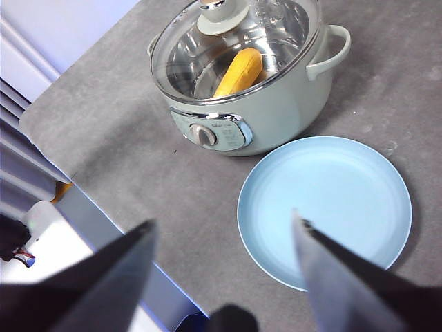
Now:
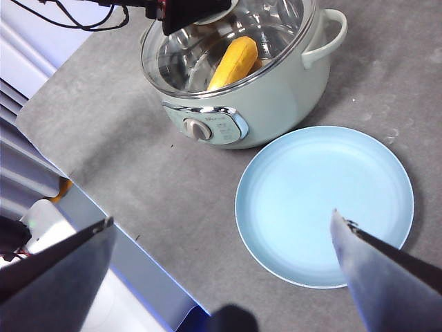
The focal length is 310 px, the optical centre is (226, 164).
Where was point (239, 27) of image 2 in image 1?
[245, 39]
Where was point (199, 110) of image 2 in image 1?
[205, 116]
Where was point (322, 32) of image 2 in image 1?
[327, 46]
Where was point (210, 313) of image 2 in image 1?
[209, 316]
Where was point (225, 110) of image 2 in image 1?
[231, 117]
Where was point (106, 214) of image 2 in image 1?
[106, 216]
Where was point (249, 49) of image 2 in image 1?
[255, 60]
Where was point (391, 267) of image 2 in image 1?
on the gripper
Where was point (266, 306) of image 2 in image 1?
[266, 311]
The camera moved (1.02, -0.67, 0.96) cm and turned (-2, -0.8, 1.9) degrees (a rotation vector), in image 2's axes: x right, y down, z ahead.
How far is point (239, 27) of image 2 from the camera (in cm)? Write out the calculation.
Match in image 1: (245, 39)
Lens distortion: small
With the camera's turn undone = (245, 39) rotated by (2, 0.8, -1.9) degrees = (245, 25)
Shift in x = 245 − 239 = 6 px, too small to triangulate
Estimated depth ≈ 49.5 cm
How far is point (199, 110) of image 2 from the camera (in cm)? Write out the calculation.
Match in image 1: (205, 116)
Lens distortion: small
With the camera's turn undone = (205, 116) rotated by (2, 0.8, -1.9) degrees = (207, 106)
Shift in x = 207 − 199 = 8 px, too small to triangulate
Estimated depth ≈ 37.6 cm
